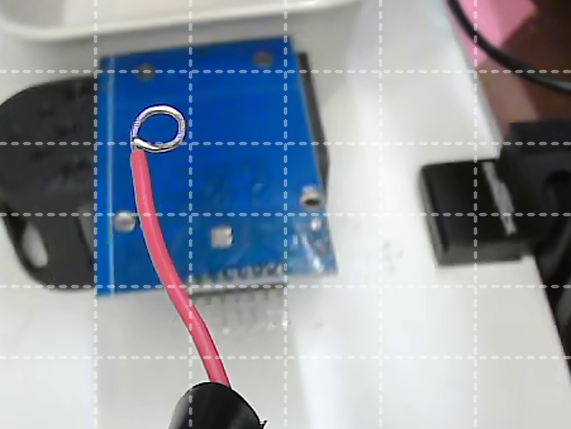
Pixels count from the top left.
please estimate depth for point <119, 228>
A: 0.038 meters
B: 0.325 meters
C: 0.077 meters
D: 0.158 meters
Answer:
B: 0.325 meters
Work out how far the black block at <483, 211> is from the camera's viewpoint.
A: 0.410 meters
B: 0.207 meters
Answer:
A: 0.410 meters
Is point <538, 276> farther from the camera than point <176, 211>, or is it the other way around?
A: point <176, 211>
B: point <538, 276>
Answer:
B: point <538, 276>
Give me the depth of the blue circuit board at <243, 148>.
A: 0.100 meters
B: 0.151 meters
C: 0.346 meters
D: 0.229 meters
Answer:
C: 0.346 meters
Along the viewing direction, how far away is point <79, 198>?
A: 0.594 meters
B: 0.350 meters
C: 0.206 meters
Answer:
B: 0.350 meters
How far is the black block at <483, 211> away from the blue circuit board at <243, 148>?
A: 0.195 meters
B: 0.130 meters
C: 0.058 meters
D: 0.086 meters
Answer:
B: 0.130 meters
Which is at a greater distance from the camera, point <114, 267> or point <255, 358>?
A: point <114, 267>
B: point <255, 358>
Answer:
B: point <255, 358>
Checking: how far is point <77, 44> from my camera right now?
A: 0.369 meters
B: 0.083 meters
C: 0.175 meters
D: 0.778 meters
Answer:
A: 0.369 meters
